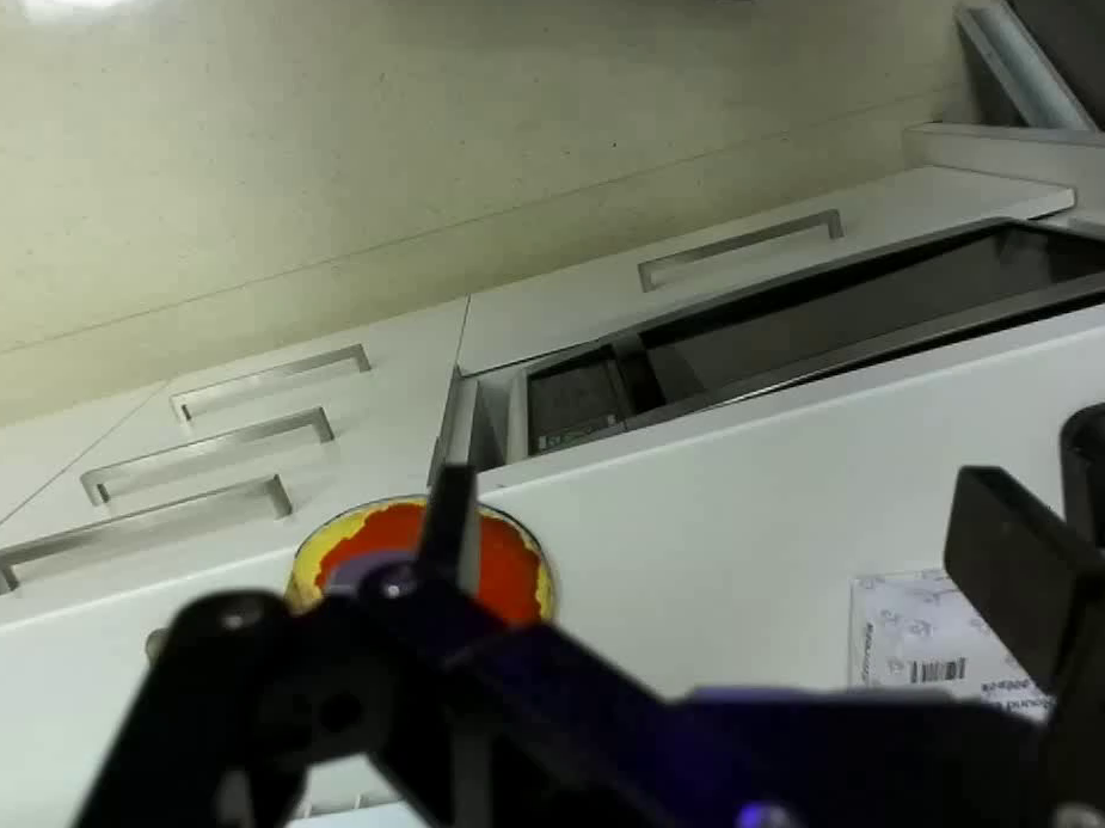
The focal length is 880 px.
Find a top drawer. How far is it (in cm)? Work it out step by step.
Position in the image: (538, 316)
Edges: (464, 336), (1020, 180)
Apparent size = sqrt((1020 - 464)^2 + (336 - 180)^2) = 577 px
Actual size: about 74.6 cm
Depth = focal length * actual size / apparent size = 880 * 74.6 / 577 = 113.8 cm
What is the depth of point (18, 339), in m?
1.619
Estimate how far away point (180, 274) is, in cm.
158.5
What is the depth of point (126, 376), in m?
1.653
